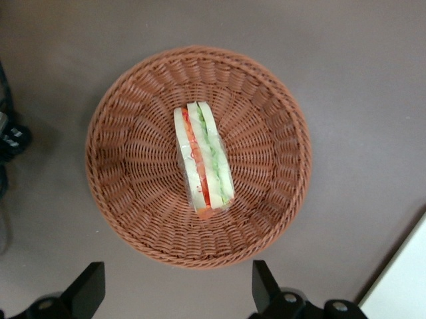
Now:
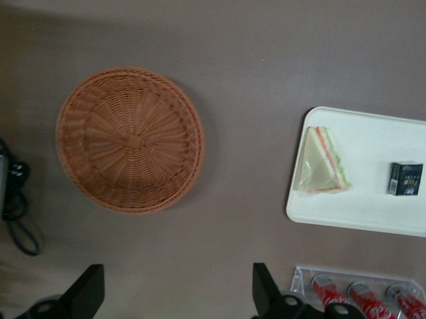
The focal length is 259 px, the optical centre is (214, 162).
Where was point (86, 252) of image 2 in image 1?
[62, 280]
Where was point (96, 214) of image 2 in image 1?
[99, 235]
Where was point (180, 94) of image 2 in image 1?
[300, 124]
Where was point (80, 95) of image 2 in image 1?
[156, 69]
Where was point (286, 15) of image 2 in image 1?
out of view
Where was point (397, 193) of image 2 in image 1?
out of view
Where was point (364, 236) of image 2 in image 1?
out of view
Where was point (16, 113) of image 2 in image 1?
[46, 58]
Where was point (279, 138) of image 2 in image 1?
[383, 223]
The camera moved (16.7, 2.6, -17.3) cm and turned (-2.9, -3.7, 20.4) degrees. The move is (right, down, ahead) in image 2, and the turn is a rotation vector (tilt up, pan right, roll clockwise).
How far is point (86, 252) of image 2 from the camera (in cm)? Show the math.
Same point in image 1: (62, 280)
Lens distortion: small
Corrected for the turn = (62, 280) rotated by (2.9, 3.7, -20.4) degrees = (132, 302)
Parallax in y = 302 - 252 = 50 px
Pixels from centre = 302 - 162 = 140 px
Depth = (focal length × move down - pixels from centre × move ahead) / parallax = (259 × 2.6 - 140 × (-17.3)) / 50 = (673.4 - (-2422)) / 50 = 3095.4 / 50 = 61.9 cm
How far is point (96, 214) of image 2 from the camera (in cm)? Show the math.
Same point in image 1: (99, 235)
Lens distortion: small
Corrected for the turn = (99, 235) rotated by (2.9, 3.7, -20.4) degrees = (149, 251)
Parallax in x = 149 - 96 = 53 px
Pixels from centre = 149 - 214 = -65 px
Depth = (focal length × move right - pixels from centre × move ahead) / parallax = (259 × 16.7 - (-65) × (-17.3)) / 53 = (4325.3 - 1124.5) / 53 = 3200.8 / 53 = 60.4 cm
